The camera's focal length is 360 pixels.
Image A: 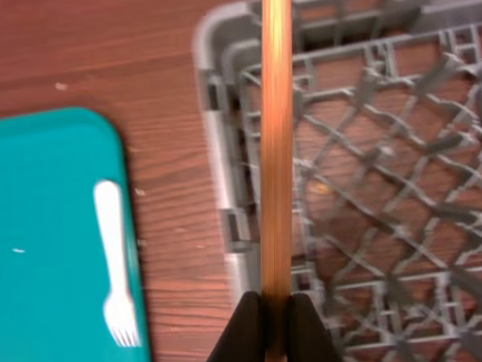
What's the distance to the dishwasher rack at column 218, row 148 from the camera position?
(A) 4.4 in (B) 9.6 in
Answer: B
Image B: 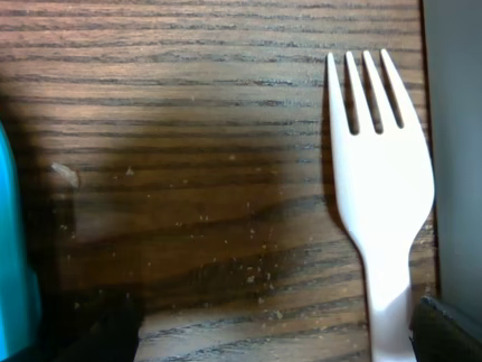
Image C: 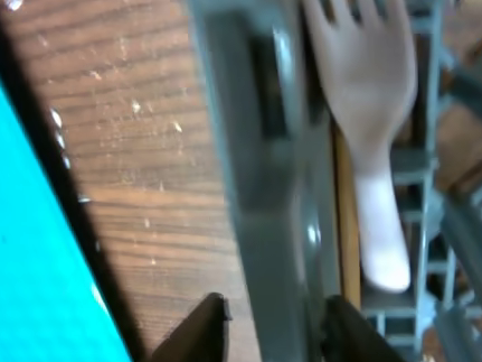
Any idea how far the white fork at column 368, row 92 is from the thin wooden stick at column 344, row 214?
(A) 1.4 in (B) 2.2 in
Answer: B
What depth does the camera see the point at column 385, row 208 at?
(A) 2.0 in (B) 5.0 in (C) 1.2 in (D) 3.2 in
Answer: B
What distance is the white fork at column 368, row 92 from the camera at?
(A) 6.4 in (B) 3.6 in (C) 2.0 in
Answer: B
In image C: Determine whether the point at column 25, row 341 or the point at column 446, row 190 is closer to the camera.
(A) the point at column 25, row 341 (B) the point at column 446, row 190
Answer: B
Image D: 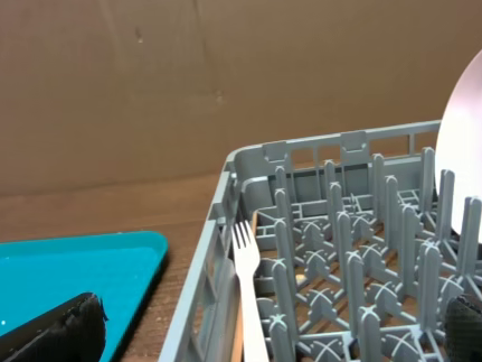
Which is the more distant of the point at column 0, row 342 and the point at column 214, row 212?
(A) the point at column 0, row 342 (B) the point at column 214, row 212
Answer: B
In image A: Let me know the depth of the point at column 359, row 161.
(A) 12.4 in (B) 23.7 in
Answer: A
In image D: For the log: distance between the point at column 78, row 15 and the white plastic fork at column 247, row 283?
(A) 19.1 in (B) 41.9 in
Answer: A
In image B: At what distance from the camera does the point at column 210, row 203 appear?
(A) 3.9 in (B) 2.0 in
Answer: A
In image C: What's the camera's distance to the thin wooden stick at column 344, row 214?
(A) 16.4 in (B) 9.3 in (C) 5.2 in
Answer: C
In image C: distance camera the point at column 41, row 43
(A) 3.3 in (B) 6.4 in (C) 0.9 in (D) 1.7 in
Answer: B
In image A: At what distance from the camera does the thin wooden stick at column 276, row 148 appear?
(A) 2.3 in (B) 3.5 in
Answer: B
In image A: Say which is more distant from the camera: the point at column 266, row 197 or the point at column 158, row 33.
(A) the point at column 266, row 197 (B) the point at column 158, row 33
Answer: B
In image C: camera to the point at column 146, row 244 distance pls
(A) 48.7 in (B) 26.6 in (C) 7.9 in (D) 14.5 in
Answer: C
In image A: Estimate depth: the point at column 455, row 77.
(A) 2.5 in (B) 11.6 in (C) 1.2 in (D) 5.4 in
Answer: B
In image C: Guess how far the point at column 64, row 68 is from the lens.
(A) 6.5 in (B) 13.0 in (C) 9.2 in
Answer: A
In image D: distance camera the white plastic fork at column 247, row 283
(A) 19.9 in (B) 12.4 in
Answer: B
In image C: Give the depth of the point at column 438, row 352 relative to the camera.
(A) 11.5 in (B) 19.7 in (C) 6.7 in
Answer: C
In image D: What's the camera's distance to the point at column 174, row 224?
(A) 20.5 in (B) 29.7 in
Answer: A
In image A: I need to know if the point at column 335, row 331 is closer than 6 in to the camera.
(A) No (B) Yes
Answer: A
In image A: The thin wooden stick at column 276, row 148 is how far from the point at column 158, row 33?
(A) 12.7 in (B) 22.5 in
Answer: A
